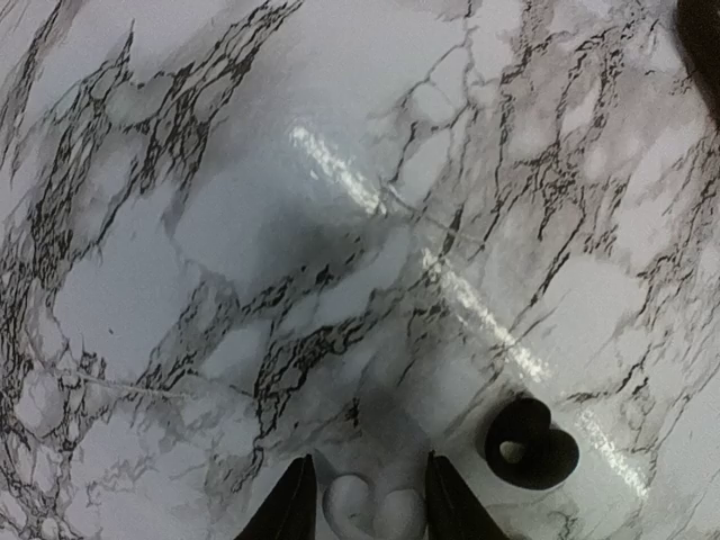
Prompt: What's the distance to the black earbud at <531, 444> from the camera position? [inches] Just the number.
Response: 3.4

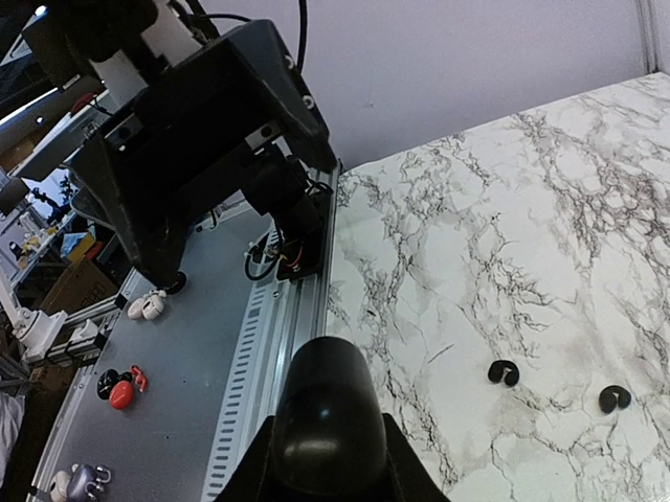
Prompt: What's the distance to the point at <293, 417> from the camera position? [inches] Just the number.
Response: 2.5

